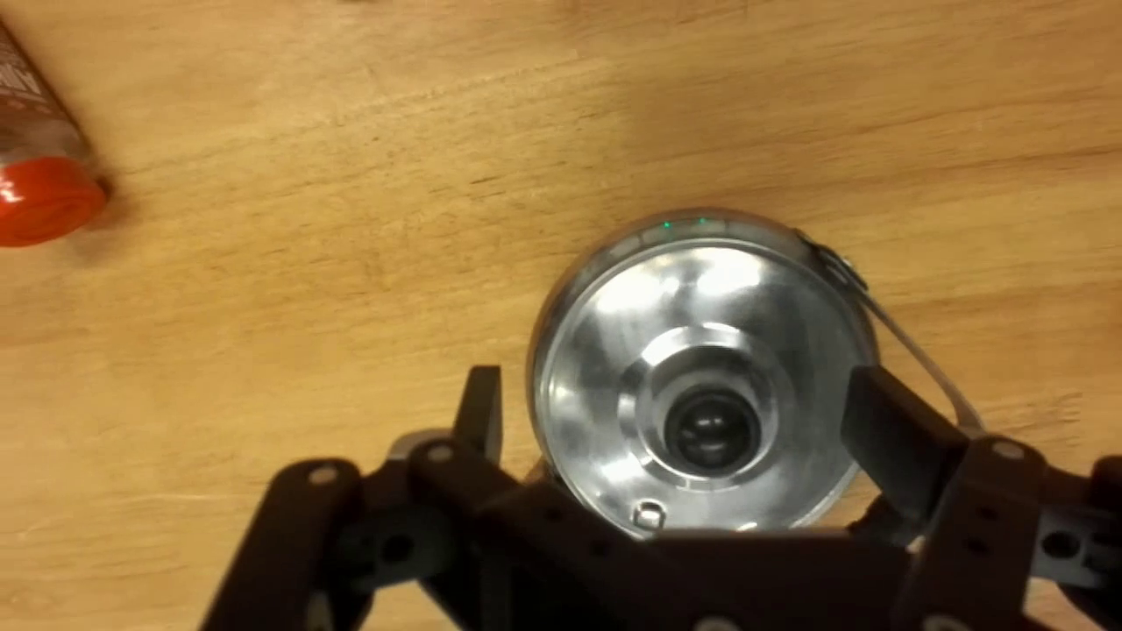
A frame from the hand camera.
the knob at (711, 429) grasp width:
24 millimeters.
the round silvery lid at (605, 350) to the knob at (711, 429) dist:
35 millimeters.
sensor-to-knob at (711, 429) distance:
168 millimeters.
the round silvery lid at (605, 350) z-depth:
179 millimeters.
